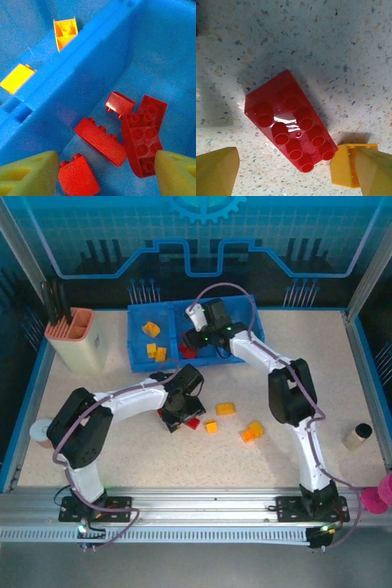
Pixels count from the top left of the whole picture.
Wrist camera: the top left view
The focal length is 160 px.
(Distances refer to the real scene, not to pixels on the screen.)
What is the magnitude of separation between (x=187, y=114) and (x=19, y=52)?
269 millimetres

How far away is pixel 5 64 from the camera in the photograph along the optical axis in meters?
0.25

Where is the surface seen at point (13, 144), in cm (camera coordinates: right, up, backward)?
(-5.5, -3.0, -10.6)

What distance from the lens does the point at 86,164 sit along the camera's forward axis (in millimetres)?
164

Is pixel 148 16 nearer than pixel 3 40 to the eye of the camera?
Yes

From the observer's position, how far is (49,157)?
81mm

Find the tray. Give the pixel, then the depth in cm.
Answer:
[169, 49], 18.9 cm

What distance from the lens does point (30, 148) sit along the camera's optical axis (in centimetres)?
12.8

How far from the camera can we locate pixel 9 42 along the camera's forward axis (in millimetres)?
236

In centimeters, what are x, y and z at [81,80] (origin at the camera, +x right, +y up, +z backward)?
(-1.4, 1.5, -13.9)

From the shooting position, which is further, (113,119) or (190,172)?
(113,119)

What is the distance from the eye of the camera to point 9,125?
10.3cm

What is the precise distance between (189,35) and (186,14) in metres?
0.02

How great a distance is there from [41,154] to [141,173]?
0.10 m

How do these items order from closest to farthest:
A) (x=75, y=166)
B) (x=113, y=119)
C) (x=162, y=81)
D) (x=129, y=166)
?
(x=75, y=166) → (x=129, y=166) → (x=113, y=119) → (x=162, y=81)

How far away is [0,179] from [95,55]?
0.348 ft

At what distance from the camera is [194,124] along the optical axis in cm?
20.8

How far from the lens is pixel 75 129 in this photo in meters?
0.18
